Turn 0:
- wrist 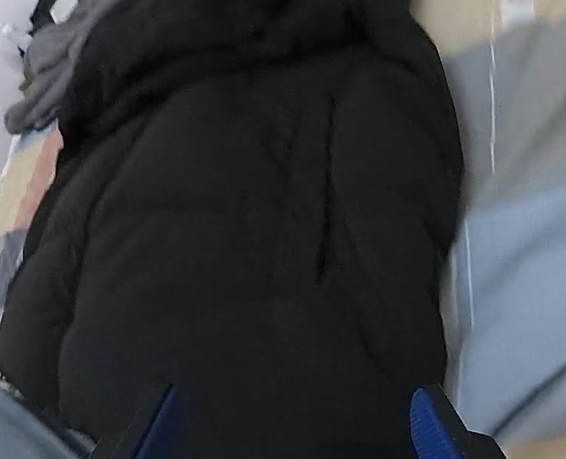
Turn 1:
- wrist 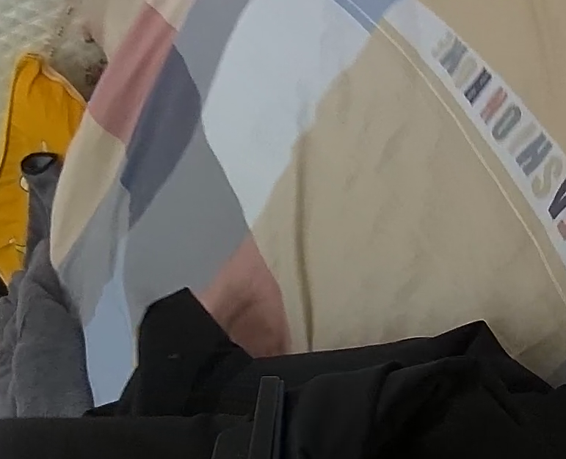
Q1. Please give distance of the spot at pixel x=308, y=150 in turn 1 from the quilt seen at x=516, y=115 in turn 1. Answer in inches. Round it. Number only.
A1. 6

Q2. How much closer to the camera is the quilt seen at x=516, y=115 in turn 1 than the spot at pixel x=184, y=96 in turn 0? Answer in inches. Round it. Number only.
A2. 8

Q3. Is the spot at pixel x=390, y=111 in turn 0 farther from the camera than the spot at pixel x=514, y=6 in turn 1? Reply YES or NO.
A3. YES

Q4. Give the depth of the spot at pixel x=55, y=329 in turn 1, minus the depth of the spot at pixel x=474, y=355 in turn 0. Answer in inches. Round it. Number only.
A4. 16

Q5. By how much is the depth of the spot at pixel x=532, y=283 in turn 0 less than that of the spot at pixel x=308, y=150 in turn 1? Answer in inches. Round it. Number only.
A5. 5

